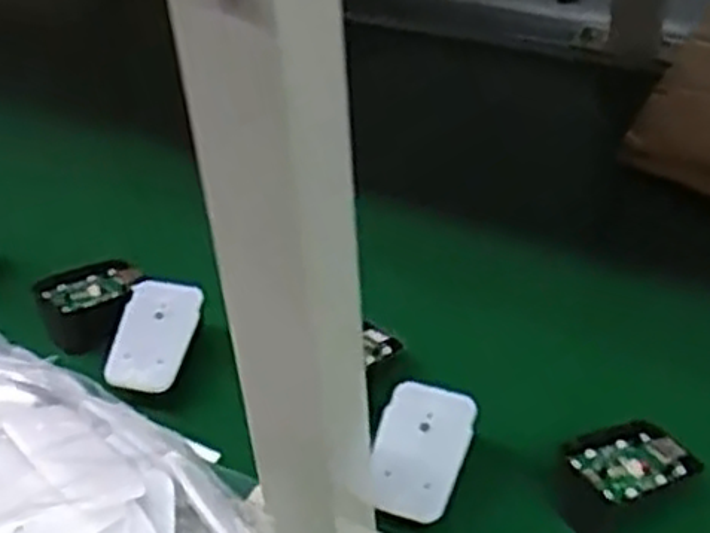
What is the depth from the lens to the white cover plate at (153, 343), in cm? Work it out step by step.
Edge pixels: (173, 282), (134, 391)
Actual size parallel to the image plane ≈ 6.7 cm
Size in the image = sqrt((173 - 134)^2 + (391 - 282)^2) = 116 px
Focal length ≈ 970 px
Depth = focal length * actual size / size in the image = 970 * 6.7 / 116 = 56.0 cm
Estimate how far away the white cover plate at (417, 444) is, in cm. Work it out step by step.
Edge pixels: (440, 387), (397, 517)
Actual size parallel to the image plane ≈ 6.8 cm
Size in the image = sqrt((440 - 397)^2 + (517 - 387)^2) = 137 px
Depth = focal length * actual size / size in the image = 970 * 6.8 / 137 = 48.1 cm
